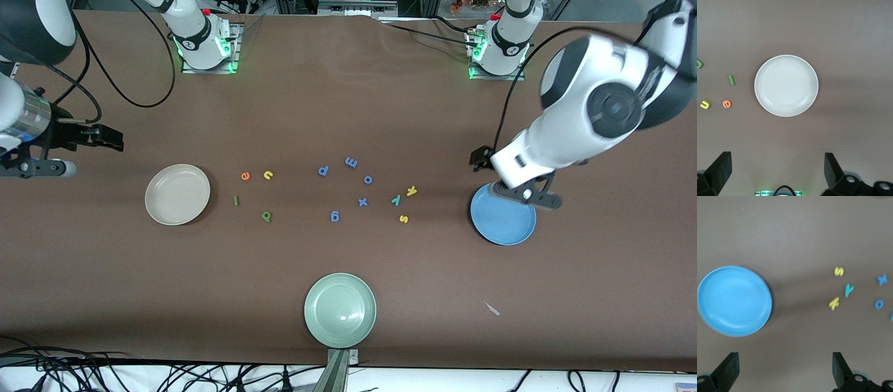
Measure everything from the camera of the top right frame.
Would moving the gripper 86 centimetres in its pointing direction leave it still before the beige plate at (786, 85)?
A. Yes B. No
B. No
